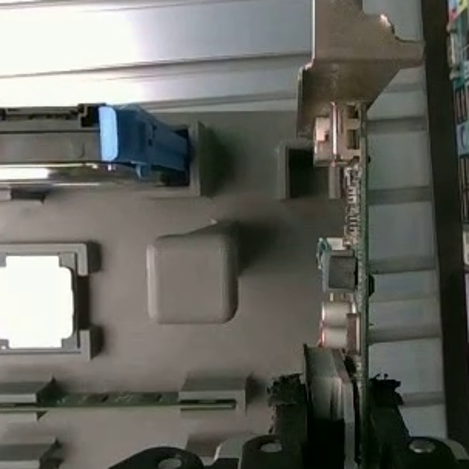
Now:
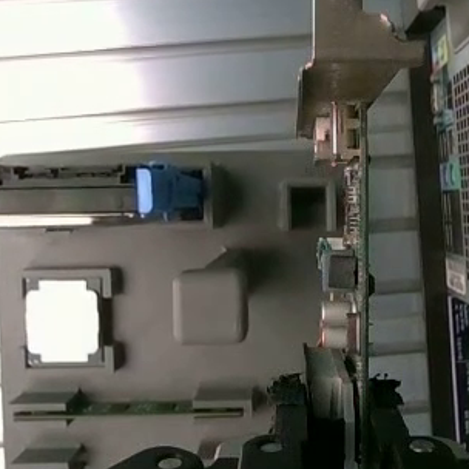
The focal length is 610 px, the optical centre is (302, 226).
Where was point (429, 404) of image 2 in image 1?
[443, 396]
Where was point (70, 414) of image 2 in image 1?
[41, 406]
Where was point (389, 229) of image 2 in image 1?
[398, 200]
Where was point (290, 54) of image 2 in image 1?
[290, 3]
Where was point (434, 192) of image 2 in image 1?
[450, 157]
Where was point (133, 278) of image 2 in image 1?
[112, 253]
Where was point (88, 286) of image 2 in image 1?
[62, 262]
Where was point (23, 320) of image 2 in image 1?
out of view
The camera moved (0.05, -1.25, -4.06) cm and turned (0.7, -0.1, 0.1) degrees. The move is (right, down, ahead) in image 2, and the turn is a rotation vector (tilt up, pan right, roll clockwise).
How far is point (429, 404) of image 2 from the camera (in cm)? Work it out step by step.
In image 1: (443, 396)
Lens distortion: small
With the camera's turn undone = (443, 396) rotated by (-0.7, 0.1, -0.1) degrees = (445, 404)
Disparity in x = 445 - 429 = 16 px
Pixels from centre = 445 - 302 = 143 px
Depth = (focal length · move right - pixels from centre · move ahead) / disparity = (610 · 0.05 - 143 · (-4.06)) / 16 = (30.5 - (-580.58)) / 16 = 611.08 / 16 = 38.2 cm
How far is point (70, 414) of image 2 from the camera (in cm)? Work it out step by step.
In image 1: (41, 406)
Lens distortion: small
With the camera's turn undone = (41, 406) rotated by (-0.7, 0.1, -0.1) degrees = (42, 414)
Disparity in x = 42 - 70 = -28 px
Pixels from centre = 42 - 302 = -260 px
Depth = (focal length · move right - pixels from centre · move ahead) / disparity = (610 · 0.05 - (-260) · (-4.06)) / (-28) = (30.5 - 1055.6) / (-28) = -1025.1 / (-28) = 36.6 cm
